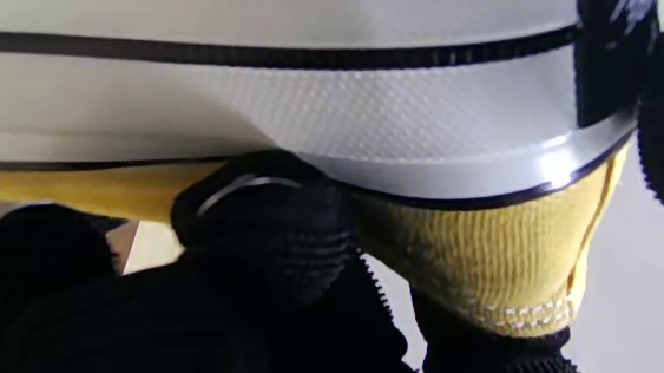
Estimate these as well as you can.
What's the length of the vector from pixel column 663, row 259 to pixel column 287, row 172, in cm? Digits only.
50.4
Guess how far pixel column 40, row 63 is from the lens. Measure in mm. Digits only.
87
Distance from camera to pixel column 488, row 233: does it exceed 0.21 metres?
No.
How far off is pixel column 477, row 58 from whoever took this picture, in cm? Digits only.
7.8
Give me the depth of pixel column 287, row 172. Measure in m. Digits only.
0.085
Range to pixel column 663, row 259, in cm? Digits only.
50.7
